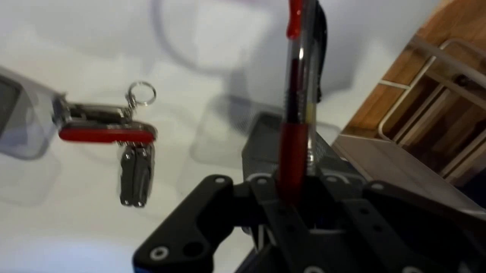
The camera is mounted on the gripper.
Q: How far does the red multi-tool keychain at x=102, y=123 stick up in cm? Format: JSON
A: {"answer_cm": 2.7}
